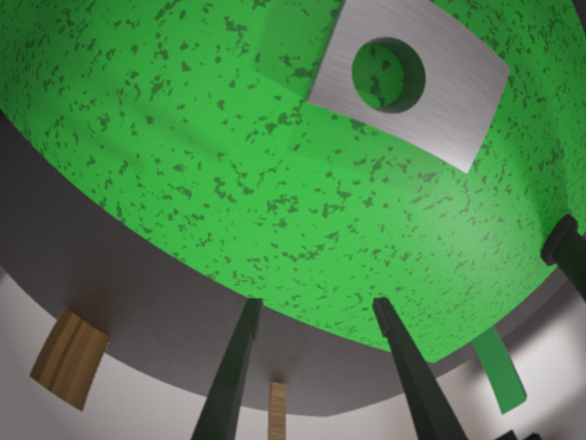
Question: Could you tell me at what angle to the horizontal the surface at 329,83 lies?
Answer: 0°

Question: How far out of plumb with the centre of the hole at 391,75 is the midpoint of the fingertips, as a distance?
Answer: 11.2 centimetres

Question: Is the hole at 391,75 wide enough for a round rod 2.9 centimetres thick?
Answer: Yep

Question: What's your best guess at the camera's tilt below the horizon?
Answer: 57°

